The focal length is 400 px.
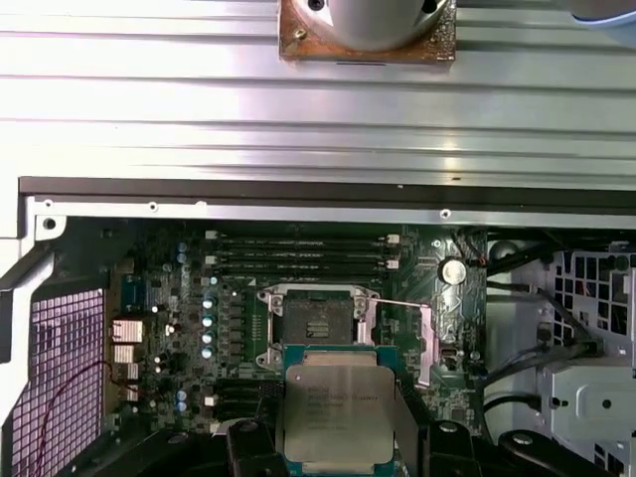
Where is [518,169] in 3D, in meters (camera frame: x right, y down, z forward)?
(0.184, -0.067, 0.356)

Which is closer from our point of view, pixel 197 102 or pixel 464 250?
pixel 464 250

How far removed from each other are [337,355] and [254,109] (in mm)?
266

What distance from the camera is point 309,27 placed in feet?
1.12

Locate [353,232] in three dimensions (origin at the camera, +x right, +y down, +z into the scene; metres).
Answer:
(0.031, -0.009, 0.332)

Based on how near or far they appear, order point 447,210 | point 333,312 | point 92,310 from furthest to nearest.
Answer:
point 333,312
point 92,310
point 447,210

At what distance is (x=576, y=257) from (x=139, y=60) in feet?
1.36

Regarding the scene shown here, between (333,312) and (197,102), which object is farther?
(197,102)

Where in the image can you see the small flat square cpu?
(338, 415)

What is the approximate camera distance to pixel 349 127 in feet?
1.17

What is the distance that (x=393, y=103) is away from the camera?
35.7 centimetres

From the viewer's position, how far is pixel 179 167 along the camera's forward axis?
356 millimetres

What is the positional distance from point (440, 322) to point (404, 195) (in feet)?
0.61

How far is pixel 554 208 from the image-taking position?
18.5cm

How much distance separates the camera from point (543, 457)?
0.324ft

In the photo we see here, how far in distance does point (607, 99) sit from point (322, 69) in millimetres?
263

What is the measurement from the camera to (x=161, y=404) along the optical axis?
332mm

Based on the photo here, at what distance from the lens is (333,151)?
0.36m
